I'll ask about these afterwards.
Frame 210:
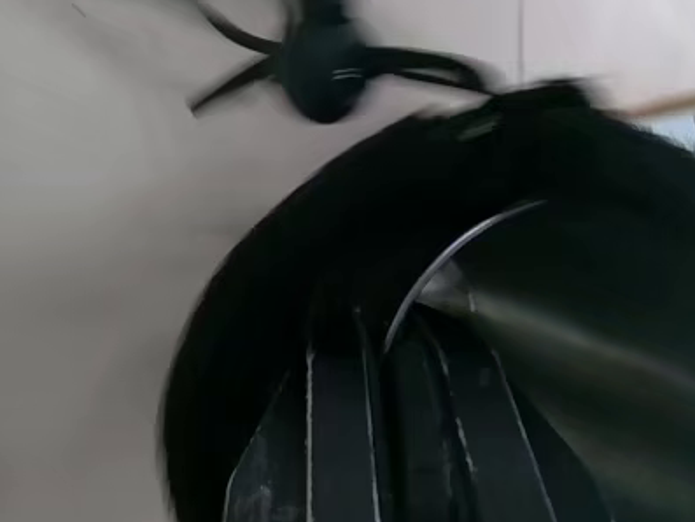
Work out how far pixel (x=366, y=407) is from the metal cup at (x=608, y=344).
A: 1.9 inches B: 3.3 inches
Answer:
A
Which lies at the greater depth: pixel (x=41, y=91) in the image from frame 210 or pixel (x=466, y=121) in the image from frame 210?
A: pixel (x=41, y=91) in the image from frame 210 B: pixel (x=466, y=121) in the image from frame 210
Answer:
A
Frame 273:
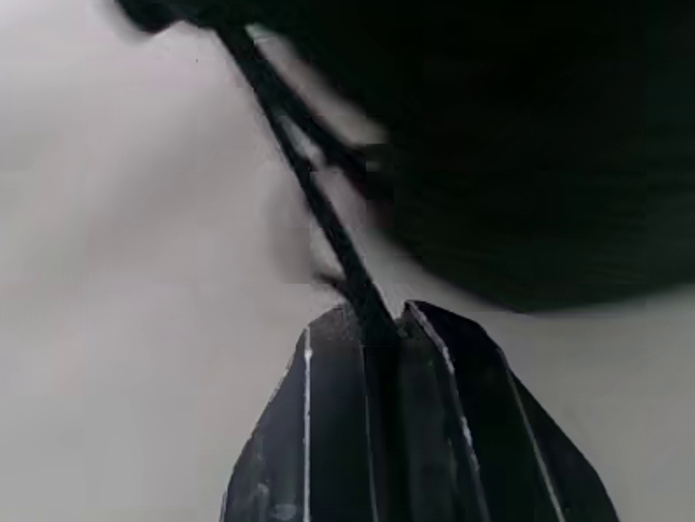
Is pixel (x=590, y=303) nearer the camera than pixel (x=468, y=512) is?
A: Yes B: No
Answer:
B
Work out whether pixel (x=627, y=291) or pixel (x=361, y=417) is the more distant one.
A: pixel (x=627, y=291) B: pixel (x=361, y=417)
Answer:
A
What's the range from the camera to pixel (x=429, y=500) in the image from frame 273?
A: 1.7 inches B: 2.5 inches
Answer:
B
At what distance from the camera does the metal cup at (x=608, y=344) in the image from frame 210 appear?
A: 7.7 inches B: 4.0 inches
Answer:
B
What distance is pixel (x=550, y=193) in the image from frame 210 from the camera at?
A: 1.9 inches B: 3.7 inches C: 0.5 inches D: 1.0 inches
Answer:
B
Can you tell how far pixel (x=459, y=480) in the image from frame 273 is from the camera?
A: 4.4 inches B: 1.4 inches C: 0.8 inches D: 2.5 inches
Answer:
D
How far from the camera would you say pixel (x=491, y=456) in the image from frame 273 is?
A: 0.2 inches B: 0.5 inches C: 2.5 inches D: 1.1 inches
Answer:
C
